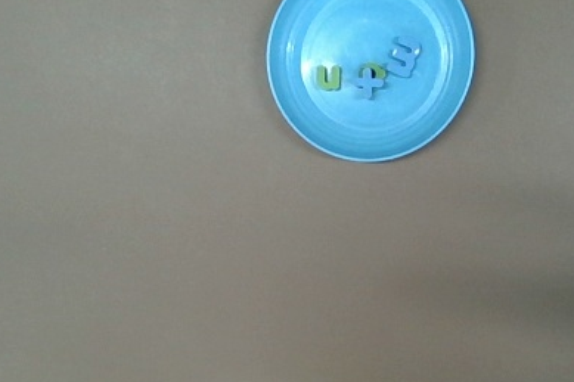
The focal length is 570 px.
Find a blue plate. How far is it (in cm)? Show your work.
Pixel: (371, 56)
Endpoints: (266, 55), (475, 55)
Size in the image = 475 − 266 = 209 px
Physical size ≈ 20.2 cm
Depth = focal length × physical size / size in the image = 570 × 20.2 / 209 = 55.1 cm
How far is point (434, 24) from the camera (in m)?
0.552
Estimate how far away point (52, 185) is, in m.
0.626
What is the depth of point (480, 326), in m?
0.611
